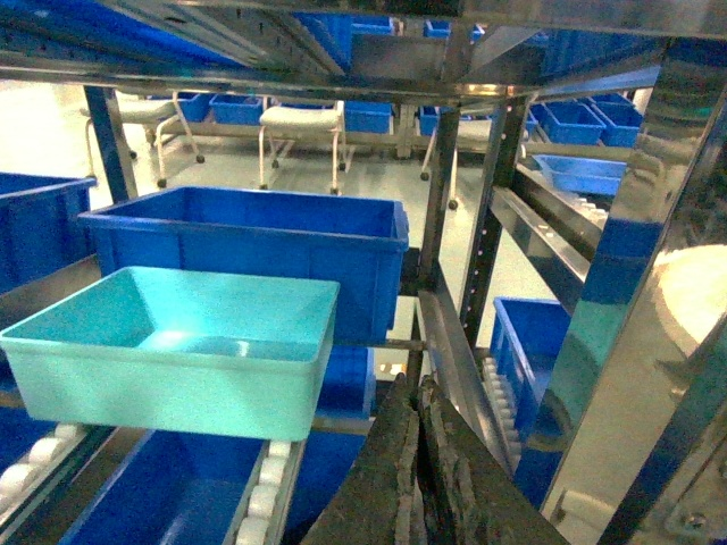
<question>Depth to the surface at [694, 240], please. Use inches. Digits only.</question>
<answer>6.0</answer>
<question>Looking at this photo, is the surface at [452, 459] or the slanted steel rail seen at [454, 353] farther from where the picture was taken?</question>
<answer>slanted steel rail seen at [454, 353]</answer>
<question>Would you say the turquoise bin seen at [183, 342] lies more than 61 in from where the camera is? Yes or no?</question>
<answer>No</answer>
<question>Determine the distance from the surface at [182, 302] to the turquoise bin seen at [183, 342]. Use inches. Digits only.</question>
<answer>2.3</answer>
